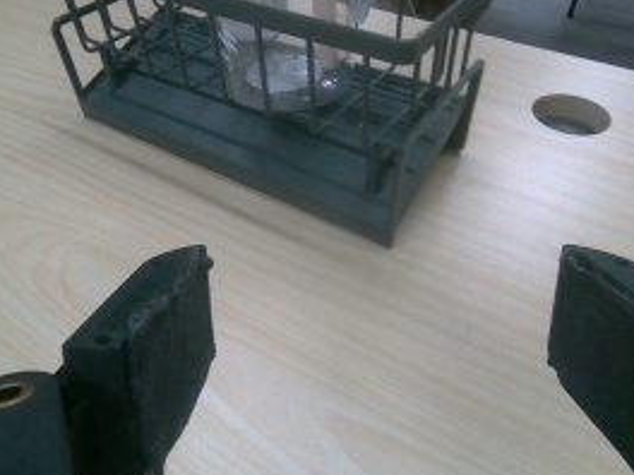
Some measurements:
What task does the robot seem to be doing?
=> Possibly handling items at a rack
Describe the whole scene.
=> A dark wire rack on a solid base stands on a pale wood-grain table, with clear, see-through items inside it. There is a round hole in the table to the right of the rack. Two dark gripper fingers reach in from the lower left and right with nothing between them.
checking depth order, the point at <594, 161> or the point at <222, 291> nearer the camera? Tell me briefly.
=> It looks like the point at <222, 291> is nearer.
Please report the distance between the lens and the point at <493, 159>. Tell me briefly.
=> Depth: 30.7 centimeters.
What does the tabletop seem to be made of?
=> It looks like pale wood or a wood-effect laminate.
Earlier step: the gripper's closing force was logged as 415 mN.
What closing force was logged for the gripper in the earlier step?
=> 415 mN
Give me the depth of the point at <599, 142>. Tell me briefly.
=> It's roughly 31.6 centimeters from the lens.
Work out how far the basket located at <390, 181> is from the camera's viewpoint. Tell me briefly.
=> I'd say 26.1 centimeters.
